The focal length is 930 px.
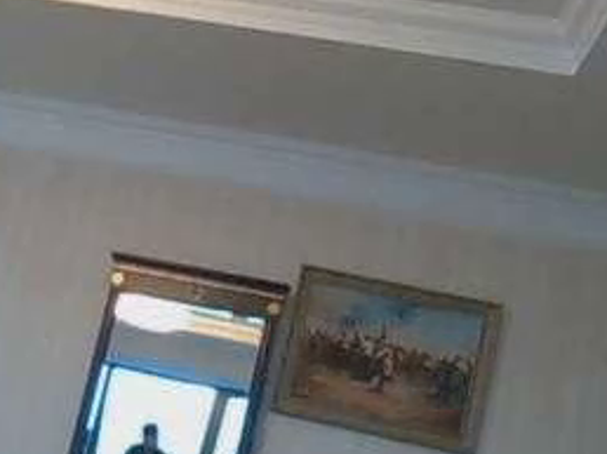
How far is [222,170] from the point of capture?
3.89 meters

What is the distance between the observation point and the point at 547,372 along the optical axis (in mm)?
3637

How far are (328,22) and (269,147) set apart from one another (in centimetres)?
99.9

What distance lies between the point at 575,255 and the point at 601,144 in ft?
1.79

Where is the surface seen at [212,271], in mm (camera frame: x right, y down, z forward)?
(-369, 181, 3726)

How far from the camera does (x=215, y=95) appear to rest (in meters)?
3.60

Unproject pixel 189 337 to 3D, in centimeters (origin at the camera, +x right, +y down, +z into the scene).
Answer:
(-45.8, 44.2, 366.2)

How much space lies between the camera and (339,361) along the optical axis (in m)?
3.66

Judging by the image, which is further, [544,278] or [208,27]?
[544,278]

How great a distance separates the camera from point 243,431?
3554 millimetres

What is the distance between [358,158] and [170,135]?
794 millimetres

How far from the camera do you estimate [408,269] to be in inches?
148.05

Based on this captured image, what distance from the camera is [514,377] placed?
363.4 cm

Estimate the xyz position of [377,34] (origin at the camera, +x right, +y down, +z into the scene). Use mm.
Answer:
(220, -592, 2976)

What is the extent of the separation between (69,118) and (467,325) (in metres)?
1.87

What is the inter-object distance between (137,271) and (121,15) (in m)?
1.09

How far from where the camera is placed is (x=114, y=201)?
3864 mm

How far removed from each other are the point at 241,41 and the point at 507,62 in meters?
0.85

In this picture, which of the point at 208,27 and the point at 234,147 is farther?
the point at 234,147

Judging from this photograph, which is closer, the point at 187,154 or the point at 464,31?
the point at 464,31

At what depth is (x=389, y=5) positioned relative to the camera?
297.0cm
